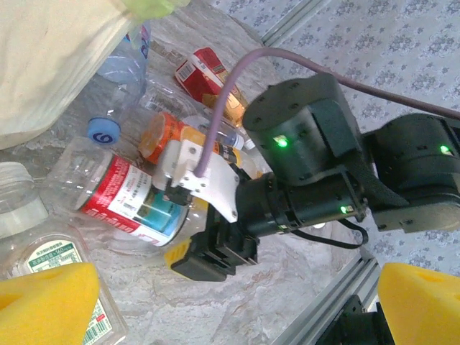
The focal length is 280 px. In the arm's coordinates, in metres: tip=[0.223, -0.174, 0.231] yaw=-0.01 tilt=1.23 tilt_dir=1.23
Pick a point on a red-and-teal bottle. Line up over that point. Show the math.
Red-and-teal bottle: pixel (129, 201)
Where the gripper would land: (48, 339)
Error right in the picture ≈ 0.014 m
Error up in the picture ≈ 0.108 m
Picture right, in the arm's axes = (cos(yaw), sin(yaw)) = (cos(-0.01), sin(-0.01)) = (1.000, -0.010)
Picture up, in the arm's axes = (-sin(yaw), cos(yaw)) = (0.010, 1.000)
Move = error right · picture right + error up · picture up = 0.014 · (1.000, -0.010) + 0.108 · (0.010, 1.000) = (0.015, 0.108) m
Target = tip + move = (0.223, -0.174) + (0.015, 0.108) = (0.238, -0.066) m
Length of the move = √(0.015² + 0.108²) = 0.109 m
Lined up before moving (within 0.02 m)? 0.109 ≥ 0.02, so no
